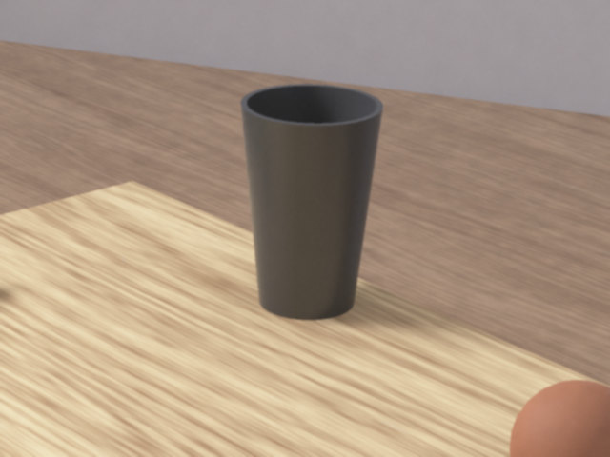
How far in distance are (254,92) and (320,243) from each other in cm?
8.8

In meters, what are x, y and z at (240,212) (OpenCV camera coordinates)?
(-0.133, -0.033, 3.640)

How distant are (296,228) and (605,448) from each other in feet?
0.80

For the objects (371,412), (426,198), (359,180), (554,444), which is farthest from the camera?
(426,198)

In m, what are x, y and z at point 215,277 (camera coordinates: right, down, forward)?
(-0.049, 0.027, 0.968)

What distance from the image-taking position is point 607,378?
2942mm

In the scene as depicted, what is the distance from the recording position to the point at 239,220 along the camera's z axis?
3598mm

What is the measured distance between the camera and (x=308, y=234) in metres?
0.89

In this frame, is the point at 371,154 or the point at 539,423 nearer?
the point at 539,423

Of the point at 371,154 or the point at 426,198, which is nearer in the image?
the point at 371,154

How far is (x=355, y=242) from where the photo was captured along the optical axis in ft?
2.99

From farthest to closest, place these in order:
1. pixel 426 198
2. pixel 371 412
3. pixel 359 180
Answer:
1. pixel 426 198
2. pixel 359 180
3. pixel 371 412

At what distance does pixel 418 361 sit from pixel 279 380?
0.07 metres

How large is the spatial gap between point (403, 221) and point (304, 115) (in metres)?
2.69

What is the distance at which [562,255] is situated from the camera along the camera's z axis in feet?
11.35

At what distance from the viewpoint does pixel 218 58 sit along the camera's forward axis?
4.66m

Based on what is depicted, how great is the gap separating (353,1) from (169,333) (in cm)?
364.0

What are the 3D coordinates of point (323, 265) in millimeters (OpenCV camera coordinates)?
(10, 19, 904)

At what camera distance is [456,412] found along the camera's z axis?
822mm

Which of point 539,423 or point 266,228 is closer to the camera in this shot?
point 539,423

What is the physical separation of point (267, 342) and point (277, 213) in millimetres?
66

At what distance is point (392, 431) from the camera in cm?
80.2

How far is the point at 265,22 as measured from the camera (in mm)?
4579
